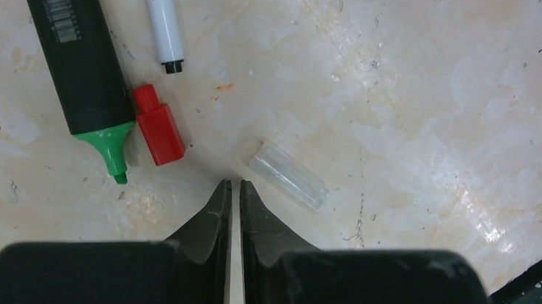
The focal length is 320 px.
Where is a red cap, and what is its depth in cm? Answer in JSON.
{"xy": [156, 122], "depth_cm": 13.1}
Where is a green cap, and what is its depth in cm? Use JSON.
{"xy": [106, 138], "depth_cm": 12.9}
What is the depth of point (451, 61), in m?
0.142
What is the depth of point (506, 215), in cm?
16.9
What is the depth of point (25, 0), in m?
0.125
